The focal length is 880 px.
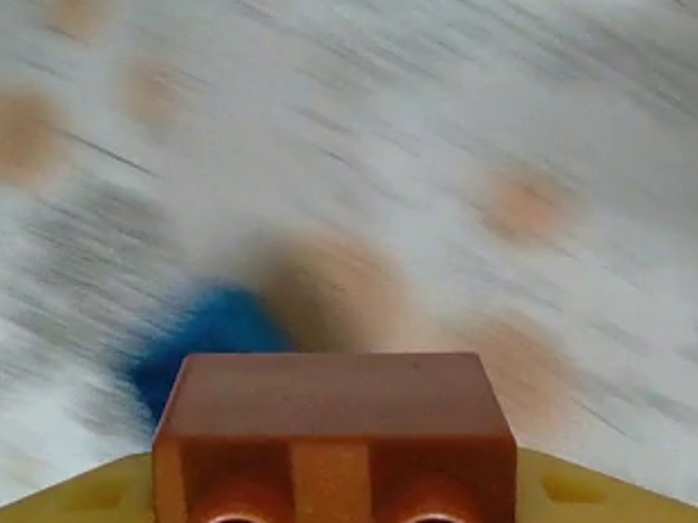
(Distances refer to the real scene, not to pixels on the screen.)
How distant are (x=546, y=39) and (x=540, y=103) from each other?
0.015 meters

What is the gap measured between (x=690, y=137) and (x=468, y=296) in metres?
0.057

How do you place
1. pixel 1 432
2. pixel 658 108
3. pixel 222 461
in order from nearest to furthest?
pixel 222 461 → pixel 658 108 → pixel 1 432

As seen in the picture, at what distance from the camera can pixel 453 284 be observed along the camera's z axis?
7.70 inches

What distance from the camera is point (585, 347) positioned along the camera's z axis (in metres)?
0.185

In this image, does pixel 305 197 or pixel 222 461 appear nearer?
pixel 222 461

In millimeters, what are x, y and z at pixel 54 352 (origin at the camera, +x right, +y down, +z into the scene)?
(-78, 24, 233)

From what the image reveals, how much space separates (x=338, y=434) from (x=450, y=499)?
0.036 feet

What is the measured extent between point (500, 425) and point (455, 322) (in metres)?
0.113

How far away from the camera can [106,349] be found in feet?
0.745

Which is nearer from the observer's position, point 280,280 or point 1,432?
point 280,280

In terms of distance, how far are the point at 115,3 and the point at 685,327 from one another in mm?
166

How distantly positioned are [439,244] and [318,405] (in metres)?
0.117

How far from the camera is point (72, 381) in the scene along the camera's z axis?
0.230m

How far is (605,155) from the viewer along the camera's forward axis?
18.5 centimetres

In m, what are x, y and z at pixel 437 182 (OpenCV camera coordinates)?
(0.020, -0.018, 0.198)

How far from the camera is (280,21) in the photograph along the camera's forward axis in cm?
21.5

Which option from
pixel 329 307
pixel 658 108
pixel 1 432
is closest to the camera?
pixel 658 108

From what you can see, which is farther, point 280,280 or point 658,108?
point 280,280

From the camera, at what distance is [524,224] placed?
0.191 meters

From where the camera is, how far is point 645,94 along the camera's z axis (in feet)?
0.600

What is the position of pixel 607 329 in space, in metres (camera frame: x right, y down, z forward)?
(0.053, 0.014, 0.184)

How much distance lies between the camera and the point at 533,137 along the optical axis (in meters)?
0.191
